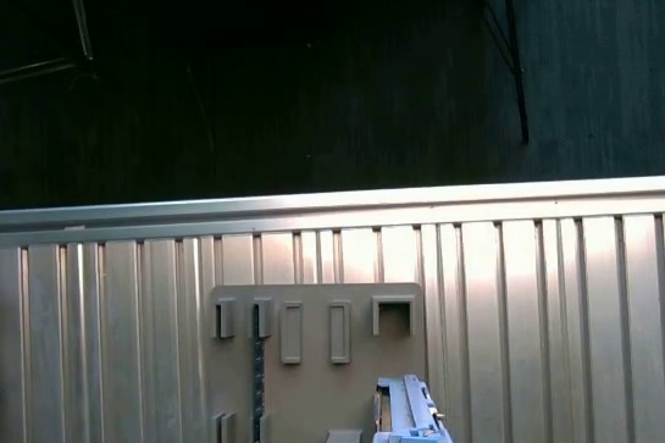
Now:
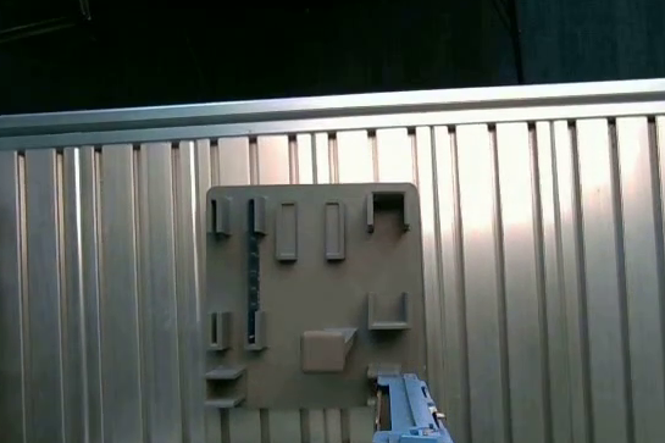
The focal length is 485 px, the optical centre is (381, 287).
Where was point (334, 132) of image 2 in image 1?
[339, 229]
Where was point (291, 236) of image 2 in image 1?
[295, 339]
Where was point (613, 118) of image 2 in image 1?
[619, 216]
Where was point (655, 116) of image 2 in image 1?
[662, 214]
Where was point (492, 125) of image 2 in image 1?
[498, 222]
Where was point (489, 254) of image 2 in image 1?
[495, 354]
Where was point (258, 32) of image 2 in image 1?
[259, 68]
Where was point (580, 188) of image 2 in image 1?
[586, 286]
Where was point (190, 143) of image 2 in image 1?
[194, 239]
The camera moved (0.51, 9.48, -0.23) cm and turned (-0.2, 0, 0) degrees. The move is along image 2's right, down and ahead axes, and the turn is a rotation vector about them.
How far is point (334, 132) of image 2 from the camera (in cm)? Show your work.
Match in image 1: (339, 229)
Lens distortion: small
Without the rotation = (339, 229) rotated by (0.2, 0, 0) degrees = (339, 227)
Parallax in y = 227 - 132 = 95 px
Pixels from centre = 227 - 287 = -60 px
Depth = (focal length × move down - pixels from centre × move ahead) / parallax = (485 × 9.48 - (-60) × (-0.23)) / 95 = (4597.8 - 13.8) / 95 = 4584 / 95 = 48.3 cm
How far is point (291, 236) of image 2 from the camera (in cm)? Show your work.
Match in image 1: (295, 339)
Lens distortion: small
Without the rotation = (295, 339) rotated by (0.2, 0, 0) degrees = (295, 337)
Parallax in y = 337 - 236 = 101 px
Pixels from centre = 337 - 287 = 50 px
Depth = (focal length × move down - pixels from centre × move ahead) / parallax = (485 × 9.48 - 50 × (-0.23)) / 101 = (4597.8 - (-11.5)) / 101 = 4609.3 / 101 = 45.6 cm
